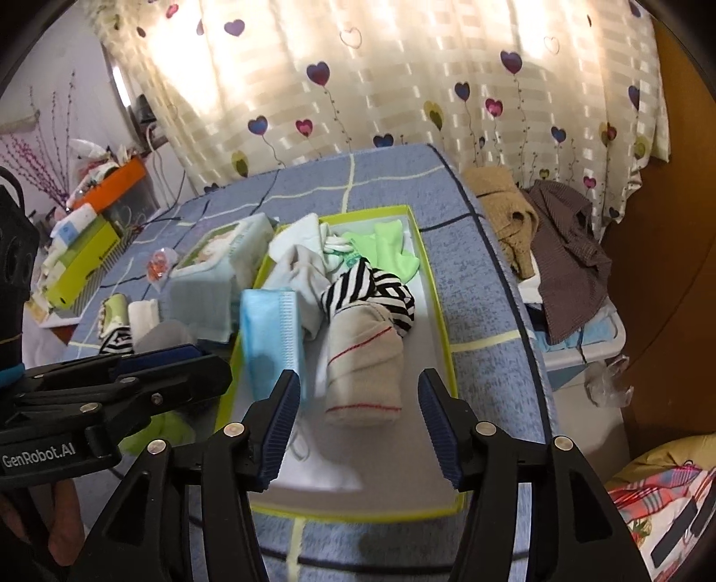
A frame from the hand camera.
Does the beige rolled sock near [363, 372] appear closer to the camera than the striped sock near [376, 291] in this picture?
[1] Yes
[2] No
1
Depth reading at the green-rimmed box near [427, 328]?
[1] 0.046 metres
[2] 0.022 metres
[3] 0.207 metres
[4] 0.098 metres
3
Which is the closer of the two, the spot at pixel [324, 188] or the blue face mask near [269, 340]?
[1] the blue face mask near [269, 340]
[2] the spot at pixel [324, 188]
1
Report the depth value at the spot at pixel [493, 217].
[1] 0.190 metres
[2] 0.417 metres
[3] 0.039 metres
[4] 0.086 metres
2
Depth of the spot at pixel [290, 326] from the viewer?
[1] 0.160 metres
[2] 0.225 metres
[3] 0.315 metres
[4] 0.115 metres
1
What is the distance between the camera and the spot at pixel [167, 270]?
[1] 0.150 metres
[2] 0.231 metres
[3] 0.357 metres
3
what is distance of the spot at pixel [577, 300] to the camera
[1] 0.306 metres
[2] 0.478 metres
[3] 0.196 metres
2
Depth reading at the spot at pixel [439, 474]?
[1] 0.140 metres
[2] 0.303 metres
1
